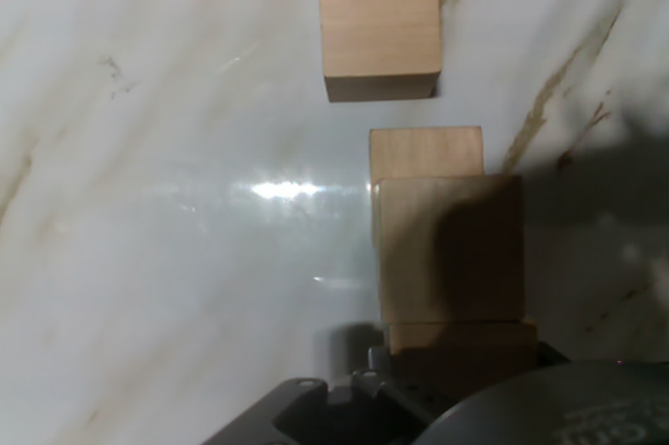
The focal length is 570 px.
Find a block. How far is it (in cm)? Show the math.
Position in the image: (382, 33)
Edges: (323, 50), (441, 50)
Apparent span = 441 - 323 = 118 px
Actual span ≈ 5.0 cm
Distance from the camera = focal length · actual span / apparent span = 570 · 5.0 / 118 = 24.2 cm
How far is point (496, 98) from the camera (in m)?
0.29
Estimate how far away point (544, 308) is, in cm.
28.8
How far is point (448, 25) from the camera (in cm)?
28.8
